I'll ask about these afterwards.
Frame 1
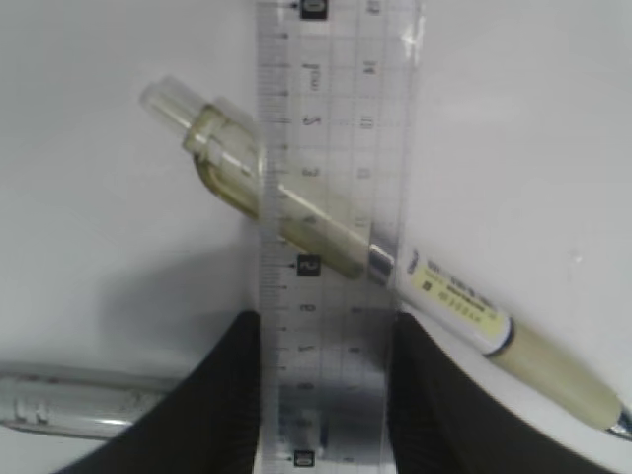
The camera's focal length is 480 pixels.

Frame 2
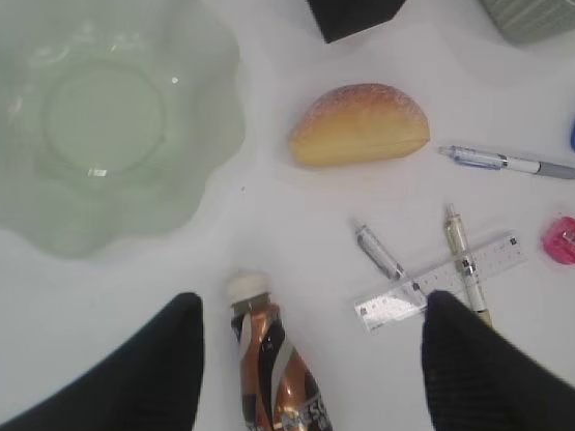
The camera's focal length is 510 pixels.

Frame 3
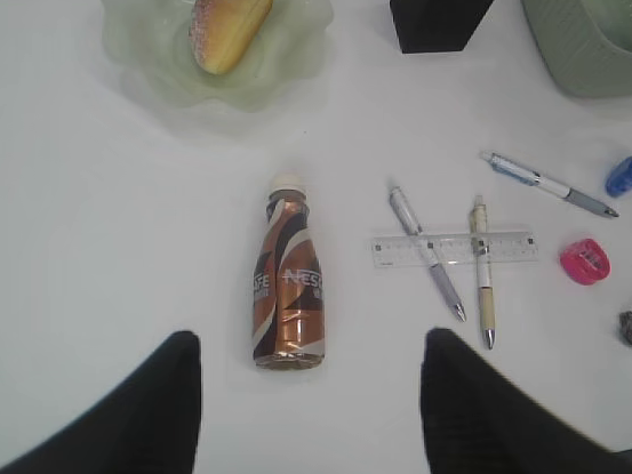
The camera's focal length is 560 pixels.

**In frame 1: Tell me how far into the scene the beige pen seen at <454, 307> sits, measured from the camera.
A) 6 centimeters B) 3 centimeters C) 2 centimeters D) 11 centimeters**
D

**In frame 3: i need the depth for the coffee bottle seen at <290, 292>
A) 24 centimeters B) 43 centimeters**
B

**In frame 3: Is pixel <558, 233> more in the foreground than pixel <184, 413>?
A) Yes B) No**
B

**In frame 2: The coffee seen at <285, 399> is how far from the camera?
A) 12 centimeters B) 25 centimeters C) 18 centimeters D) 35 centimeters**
D

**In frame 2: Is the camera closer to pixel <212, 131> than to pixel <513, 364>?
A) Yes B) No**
B

